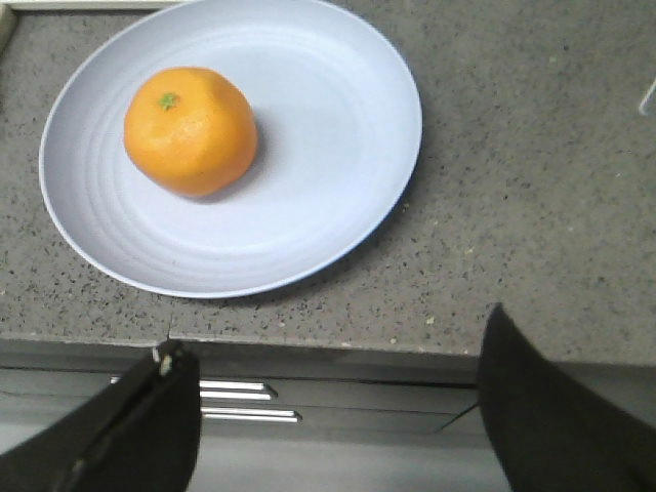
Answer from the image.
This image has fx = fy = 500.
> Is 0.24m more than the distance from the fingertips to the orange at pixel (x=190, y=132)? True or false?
True.
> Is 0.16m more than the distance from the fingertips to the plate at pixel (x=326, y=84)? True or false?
False.
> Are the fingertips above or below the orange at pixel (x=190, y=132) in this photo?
Below.
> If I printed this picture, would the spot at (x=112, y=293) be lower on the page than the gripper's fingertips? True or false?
False.
